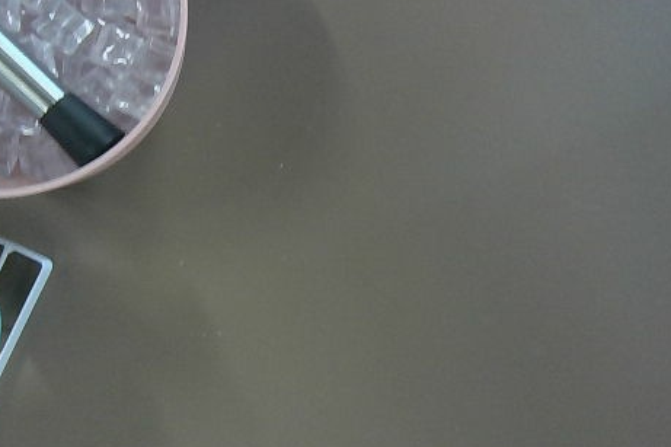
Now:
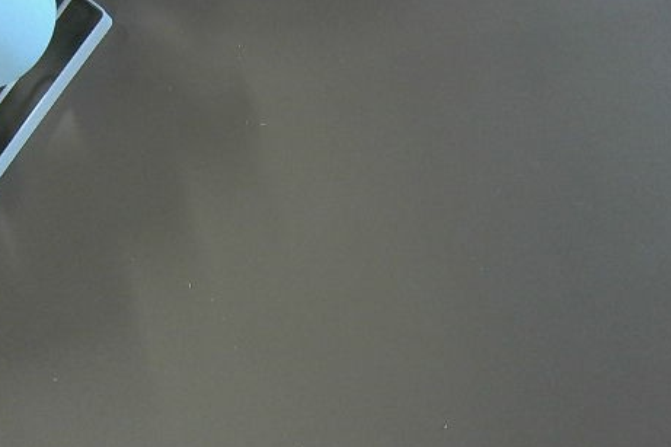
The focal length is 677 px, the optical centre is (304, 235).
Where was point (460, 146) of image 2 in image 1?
[408, 318]
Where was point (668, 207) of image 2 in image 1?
[609, 337]
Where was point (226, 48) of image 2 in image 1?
[168, 268]
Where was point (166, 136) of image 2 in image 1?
[127, 364]
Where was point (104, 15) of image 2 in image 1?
[43, 263]
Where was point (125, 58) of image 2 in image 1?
[73, 296]
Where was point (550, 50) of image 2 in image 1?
[473, 211]
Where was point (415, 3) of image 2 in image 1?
[339, 191]
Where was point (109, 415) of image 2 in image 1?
out of view
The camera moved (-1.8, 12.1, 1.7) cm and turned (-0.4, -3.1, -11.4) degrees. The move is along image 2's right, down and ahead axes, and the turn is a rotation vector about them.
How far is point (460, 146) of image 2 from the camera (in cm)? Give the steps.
Same point in image 1: (408, 318)
Lens distortion: small
Without the rotation = (408, 318) rotated by (0.4, 3.1, 11.4) degrees = (427, 337)
Disparity in y = 337 − 146 = 191 px
Pixels from centre = 337 − 235 = 102 px
Depth = (focal length × move down − pixels from centre × move ahead) ÷ disparity = (677 × 12.1 − 102 × 1.7) ÷ 191 = (8191.7 − 173.4) ÷ 191 = 8018.3 ÷ 191 = 42.0 cm
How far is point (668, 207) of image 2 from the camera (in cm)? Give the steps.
Same point in image 1: (609, 337)
Lens distortion: small
Without the rotation = (609, 337) rotated by (0.4, 3.1, 11.4) degrees = (627, 398)
Disparity in y = 398 − 207 = 191 px
Pixels from centre = 398 − 235 = 163 px
Depth = (focal length × move down − pixels from centre × move ahead) ÷ disparity = (677 × 12.1 − 163 × 1.7) ÷ 191 = (8191.7 − 277.1) ÷ 191 = 7914.6 ÷ 191 = 41.4 cm
